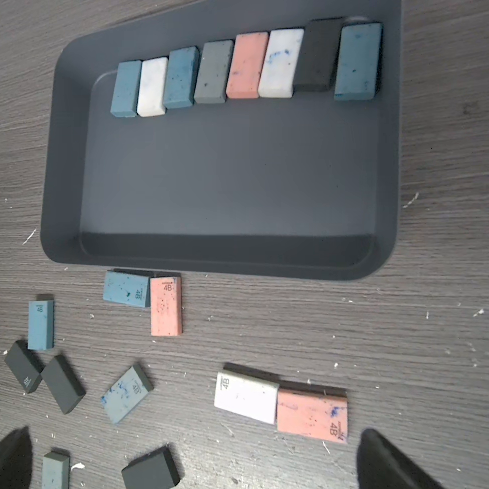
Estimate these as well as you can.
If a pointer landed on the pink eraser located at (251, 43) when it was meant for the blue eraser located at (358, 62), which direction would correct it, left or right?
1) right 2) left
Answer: 1
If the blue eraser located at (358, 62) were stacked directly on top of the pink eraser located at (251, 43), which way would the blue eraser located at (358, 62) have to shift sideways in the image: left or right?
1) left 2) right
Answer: 1
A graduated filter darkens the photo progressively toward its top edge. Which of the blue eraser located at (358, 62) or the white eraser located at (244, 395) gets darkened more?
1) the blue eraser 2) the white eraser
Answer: 1
